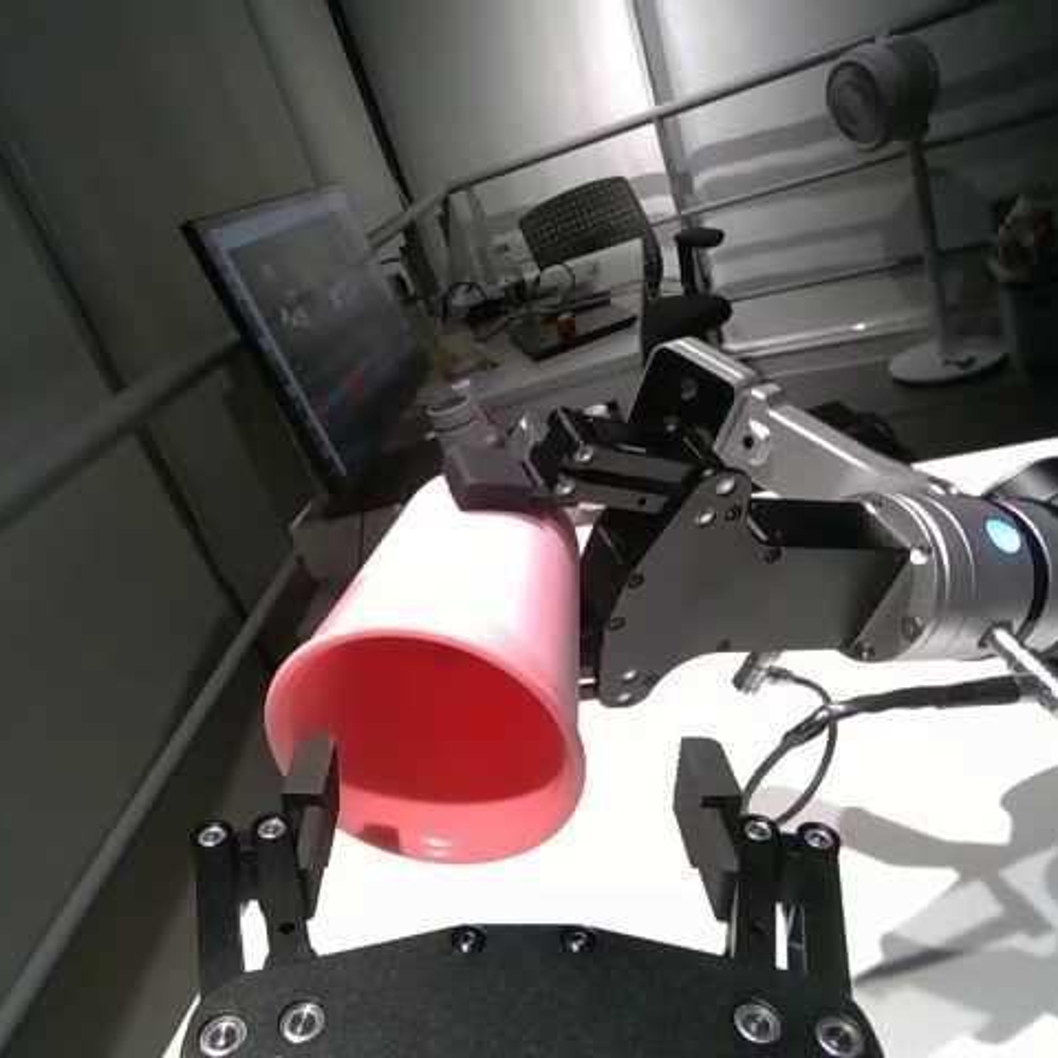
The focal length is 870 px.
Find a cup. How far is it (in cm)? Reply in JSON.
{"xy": [437, 673], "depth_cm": 22.0}
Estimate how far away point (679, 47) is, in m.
3.08
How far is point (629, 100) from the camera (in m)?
3.19
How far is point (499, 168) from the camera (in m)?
3.42
